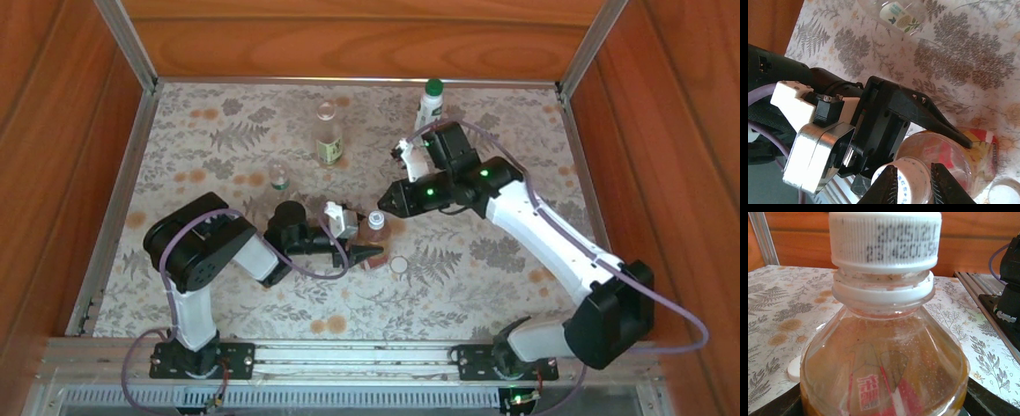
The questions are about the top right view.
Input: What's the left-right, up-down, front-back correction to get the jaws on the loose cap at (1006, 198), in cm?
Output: right: 11.3, down: 13.2, forward: 8.9
